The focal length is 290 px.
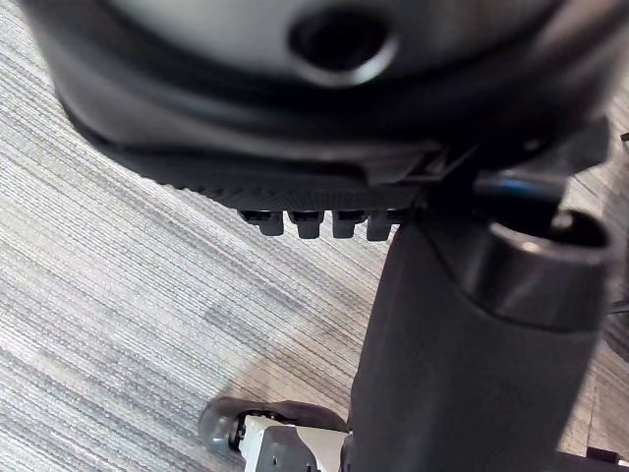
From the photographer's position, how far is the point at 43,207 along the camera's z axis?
0.345 meters

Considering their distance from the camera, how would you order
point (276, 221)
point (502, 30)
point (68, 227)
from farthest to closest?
point (68, 227)
point (276, 221)
point (502, 30)

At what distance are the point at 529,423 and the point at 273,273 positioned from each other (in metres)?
0.365

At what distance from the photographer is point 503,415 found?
4.6 centimetres

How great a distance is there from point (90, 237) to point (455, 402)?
1.420 feet

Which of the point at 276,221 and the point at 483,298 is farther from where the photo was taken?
the point at 276,221

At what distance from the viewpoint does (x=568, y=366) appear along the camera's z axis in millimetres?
42

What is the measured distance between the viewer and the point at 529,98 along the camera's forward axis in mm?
45

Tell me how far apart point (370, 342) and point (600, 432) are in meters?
0.654

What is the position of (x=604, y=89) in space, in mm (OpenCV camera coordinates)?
(46, -27, 47)

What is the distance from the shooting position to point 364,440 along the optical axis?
6.9cm

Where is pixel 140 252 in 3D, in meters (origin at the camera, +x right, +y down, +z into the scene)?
(-0.230, 0.001, 0.364)

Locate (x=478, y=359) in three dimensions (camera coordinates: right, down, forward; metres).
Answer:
(0.024, 0.017, 0.046)

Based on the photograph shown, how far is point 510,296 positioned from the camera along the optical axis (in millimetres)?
42

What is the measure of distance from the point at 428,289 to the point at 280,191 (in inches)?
1.45

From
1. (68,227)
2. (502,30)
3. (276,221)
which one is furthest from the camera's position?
(68,227)

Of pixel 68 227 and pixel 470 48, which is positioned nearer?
pixel 470 48

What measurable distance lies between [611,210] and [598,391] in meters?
0.356

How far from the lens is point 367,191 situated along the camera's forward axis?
0.062 metres

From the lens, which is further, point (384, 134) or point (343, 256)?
point (343, 256)

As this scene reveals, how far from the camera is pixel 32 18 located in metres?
0.039

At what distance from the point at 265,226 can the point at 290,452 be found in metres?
0.187

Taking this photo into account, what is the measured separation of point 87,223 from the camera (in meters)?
0.355
